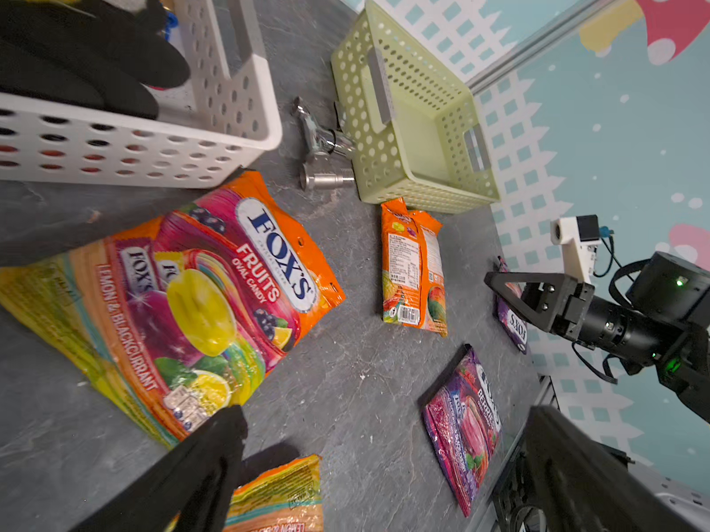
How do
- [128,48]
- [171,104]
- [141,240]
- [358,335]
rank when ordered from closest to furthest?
[128,48], [141,240], [171,104], [358,335]

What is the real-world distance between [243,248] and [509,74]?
2.728 feet

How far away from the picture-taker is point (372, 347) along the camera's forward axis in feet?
1.08

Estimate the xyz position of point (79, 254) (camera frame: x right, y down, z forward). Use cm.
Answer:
(-14.5, -0.6, 17.1)

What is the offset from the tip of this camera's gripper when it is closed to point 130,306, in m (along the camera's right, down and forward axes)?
(-0.131, -0.027, 0.079)

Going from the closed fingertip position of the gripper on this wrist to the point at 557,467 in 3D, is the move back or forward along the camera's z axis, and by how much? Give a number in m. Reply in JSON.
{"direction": "back", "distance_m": 0.019}

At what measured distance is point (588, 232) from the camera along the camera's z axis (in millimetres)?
343

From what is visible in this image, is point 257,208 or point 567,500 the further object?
point 257,208

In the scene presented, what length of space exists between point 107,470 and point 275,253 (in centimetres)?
15.2

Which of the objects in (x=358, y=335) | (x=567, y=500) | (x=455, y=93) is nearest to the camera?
(x=567, y=500)

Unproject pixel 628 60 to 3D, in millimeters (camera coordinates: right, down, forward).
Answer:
(569, -400, 559)

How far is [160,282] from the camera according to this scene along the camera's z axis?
0.19 m

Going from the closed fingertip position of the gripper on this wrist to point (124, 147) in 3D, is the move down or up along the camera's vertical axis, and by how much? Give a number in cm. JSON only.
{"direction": "up", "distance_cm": 10.6}

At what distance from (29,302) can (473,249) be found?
0.57 m

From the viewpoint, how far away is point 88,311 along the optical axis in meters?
0.17

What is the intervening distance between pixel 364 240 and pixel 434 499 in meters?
0.29

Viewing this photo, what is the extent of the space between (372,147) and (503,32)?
0.56 metres

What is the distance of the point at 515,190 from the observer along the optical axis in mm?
736

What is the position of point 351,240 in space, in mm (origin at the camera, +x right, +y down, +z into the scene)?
(-2, -28, 347)

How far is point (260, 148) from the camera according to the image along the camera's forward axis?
0.19 metres

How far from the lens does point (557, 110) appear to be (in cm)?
65.6

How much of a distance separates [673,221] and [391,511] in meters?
0.70

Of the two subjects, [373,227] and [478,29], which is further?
[478,29]

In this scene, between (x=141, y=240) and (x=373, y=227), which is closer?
(x=141, y=240)

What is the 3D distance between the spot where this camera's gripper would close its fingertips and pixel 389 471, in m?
0.26

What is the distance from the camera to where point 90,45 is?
151mm

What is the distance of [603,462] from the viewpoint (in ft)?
0.21
